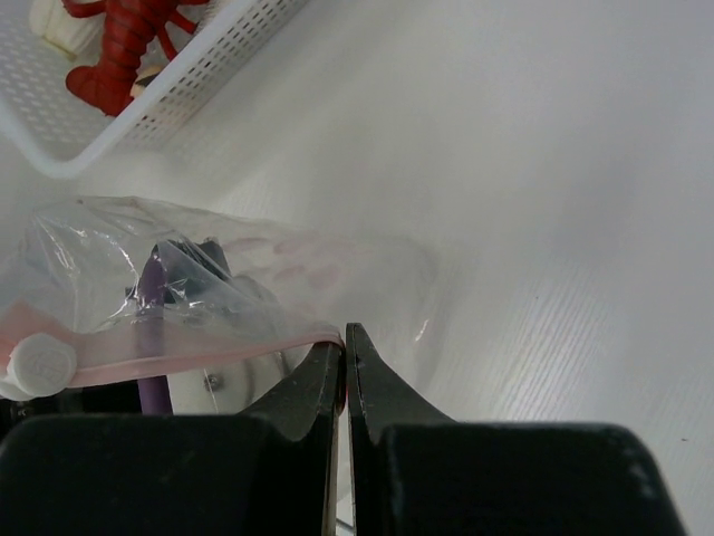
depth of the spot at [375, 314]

38.2 centimeters

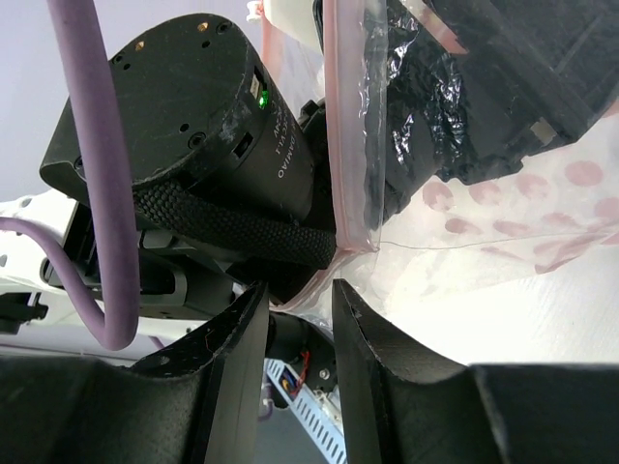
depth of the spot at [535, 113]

14.0 centimeters

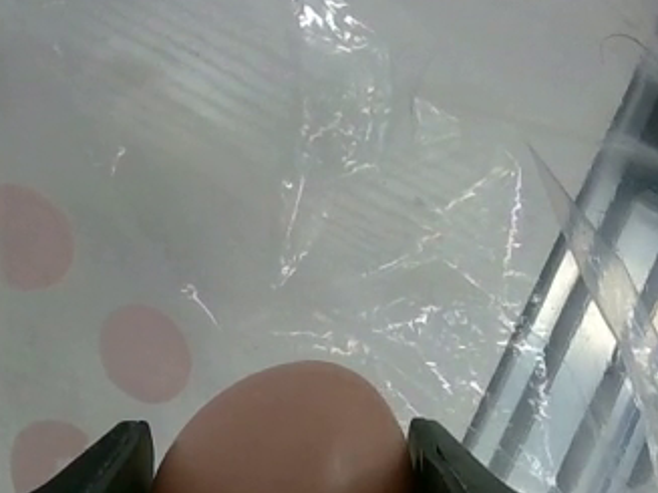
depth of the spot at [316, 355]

27.9 centimeters

